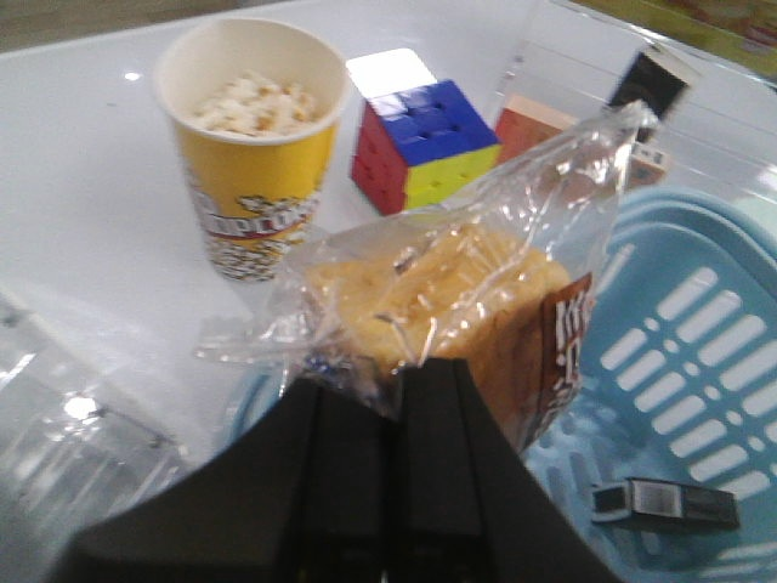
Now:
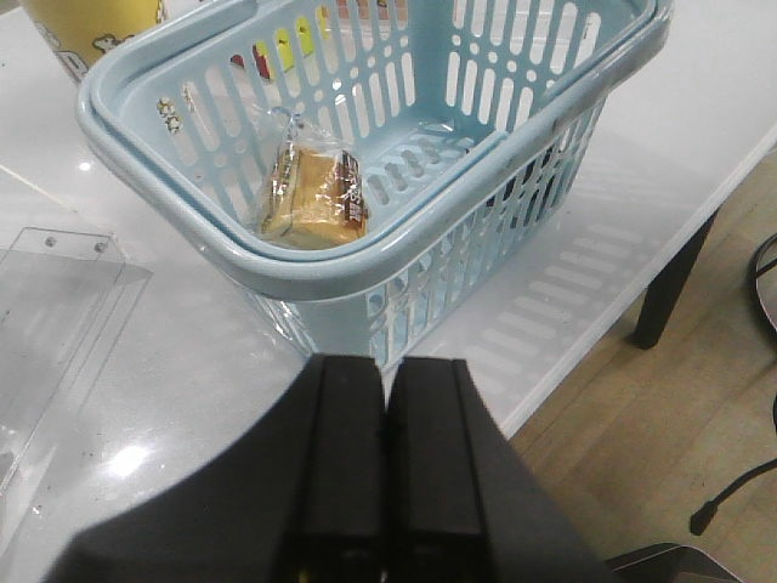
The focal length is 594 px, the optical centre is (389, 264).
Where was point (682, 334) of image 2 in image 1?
hidden
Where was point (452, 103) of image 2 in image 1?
[608, 363]
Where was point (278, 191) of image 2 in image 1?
hidden
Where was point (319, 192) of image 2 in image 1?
hidden
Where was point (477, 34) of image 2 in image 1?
[684, 338]
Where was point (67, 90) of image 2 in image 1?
[172, 168]
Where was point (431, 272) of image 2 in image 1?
out of view
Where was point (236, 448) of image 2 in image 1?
on the gripper
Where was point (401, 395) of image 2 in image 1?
on the gripper
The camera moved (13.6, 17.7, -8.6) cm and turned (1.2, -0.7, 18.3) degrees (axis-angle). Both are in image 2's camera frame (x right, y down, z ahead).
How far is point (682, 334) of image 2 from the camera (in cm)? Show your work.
Match in image 1: hidden, so can't triangulate
Depth by eye: about 137.2 cm
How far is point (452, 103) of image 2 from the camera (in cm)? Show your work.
Match in image 1: (608, 363)
Lens distortion: small
Corrected for the turn = (608, 363) rotated by (-1.2, 0.7, -18.3) degrees = (639, 301)
Disparity in y = 301 - 103 = 198 px
Pixels from centre = 301 - 264 = 37 px
Depth = (focal length * move down - pixels from centre * move ahead) / disparity = (594 * 17.7 - 37 * (-8.6)) / 198 = (10513.8 - (-318.2)) / 198 = 10832 / 198 = 54.7 cm
